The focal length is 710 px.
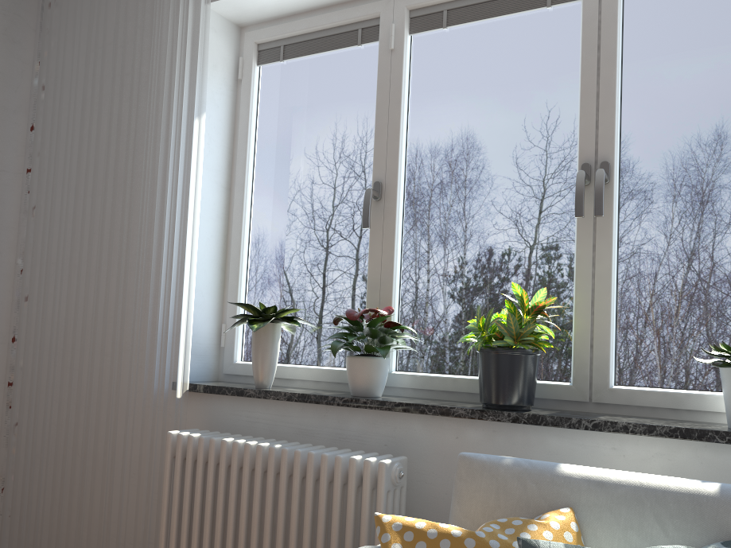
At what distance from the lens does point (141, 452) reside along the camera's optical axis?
8.72 ft

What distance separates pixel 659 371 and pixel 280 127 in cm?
174

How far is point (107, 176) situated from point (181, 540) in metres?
1.49

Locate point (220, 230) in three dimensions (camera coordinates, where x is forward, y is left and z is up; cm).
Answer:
(294, 60, 18)

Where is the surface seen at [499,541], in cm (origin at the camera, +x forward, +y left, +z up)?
(144, -28, -55)

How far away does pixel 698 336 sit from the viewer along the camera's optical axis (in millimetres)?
2043

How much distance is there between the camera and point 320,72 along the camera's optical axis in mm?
2865

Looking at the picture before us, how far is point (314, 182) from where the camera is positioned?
2.82 m

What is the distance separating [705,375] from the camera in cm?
202

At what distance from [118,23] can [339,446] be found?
1993mm

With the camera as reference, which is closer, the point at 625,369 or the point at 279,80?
the point at 625,369

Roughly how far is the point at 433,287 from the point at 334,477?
778 mm

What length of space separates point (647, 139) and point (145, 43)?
1.98m

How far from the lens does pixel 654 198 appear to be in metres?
2.15

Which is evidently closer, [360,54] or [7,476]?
[360,54]

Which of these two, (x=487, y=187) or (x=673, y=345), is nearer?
(x=673, y=345)

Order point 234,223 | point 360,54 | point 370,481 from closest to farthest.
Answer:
point 370,481 → point 360,54 → point 234,223

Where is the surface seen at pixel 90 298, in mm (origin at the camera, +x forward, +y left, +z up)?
(2917, 1134, -102)

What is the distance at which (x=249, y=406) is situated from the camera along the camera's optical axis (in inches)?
99.6

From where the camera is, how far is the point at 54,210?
309 centimetres

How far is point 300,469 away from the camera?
213 cm

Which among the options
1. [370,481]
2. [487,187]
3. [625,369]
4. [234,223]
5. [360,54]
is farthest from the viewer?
[234,223]

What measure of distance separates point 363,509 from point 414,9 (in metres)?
1.79
